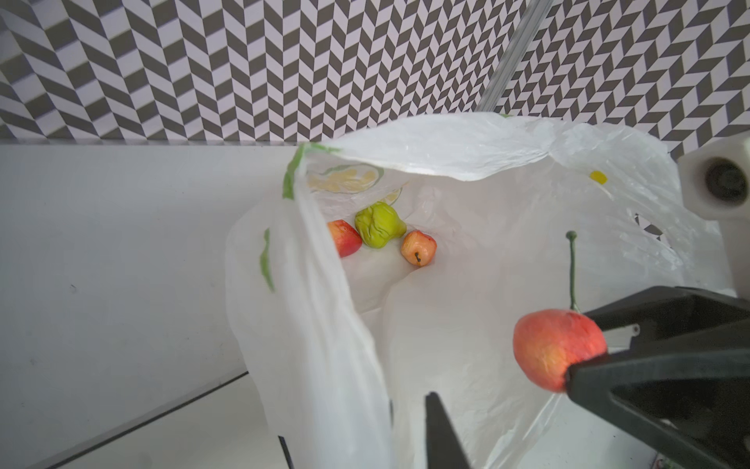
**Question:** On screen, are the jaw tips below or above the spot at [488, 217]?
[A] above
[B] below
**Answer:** B

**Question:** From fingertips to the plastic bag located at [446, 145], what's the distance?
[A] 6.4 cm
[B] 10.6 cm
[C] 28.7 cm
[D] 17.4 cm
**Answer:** B

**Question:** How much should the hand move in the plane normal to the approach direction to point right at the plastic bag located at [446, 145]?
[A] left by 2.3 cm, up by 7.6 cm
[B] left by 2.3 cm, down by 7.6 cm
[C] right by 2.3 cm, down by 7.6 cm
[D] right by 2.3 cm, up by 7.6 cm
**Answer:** D

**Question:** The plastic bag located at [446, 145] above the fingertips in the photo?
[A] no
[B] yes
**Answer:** B

